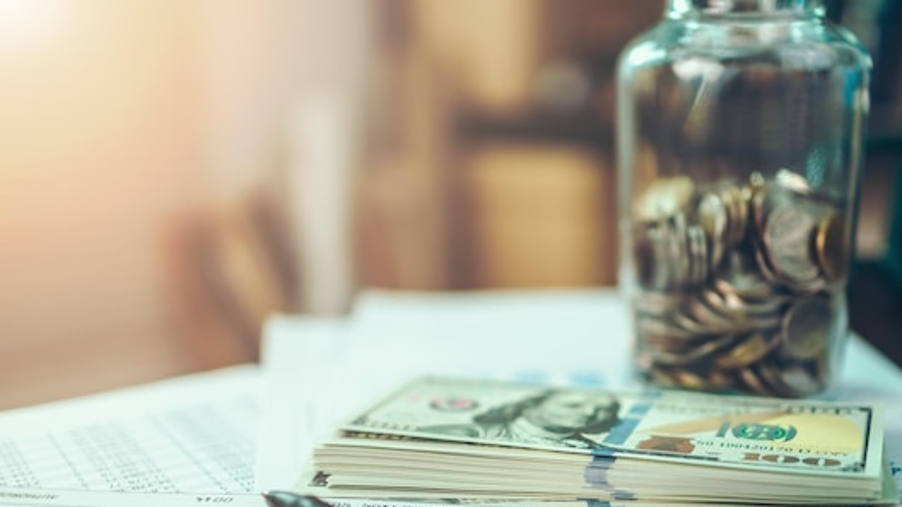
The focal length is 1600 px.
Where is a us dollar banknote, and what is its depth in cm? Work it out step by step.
Position in the image: (629, 424)
Edge pixels: (352, 419), (880, 439)
Span in pixels = sqrt((880 - 352)**2 + (439 - 419)**2) = 528 px
Real span ~ 14.7 cm
Distance = focal length * real span / span in pixels = 1600 * 14.7 / 528 = 44.5 cm
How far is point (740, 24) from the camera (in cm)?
51.2
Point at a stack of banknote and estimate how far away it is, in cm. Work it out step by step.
Position in the image: (600, 449)
Edge pixels: (318, 444), (882, 449)
Span in pixels = sqrt((882 - 318)**2 + (449 - 444)**2) = 564 px
Real span ~ 15.2 cm
Distance = focal length * real span / span in pixels = 1600 * 15.2 / 564 = 43.1 cm
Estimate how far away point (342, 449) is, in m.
0.43
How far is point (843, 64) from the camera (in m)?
0.51
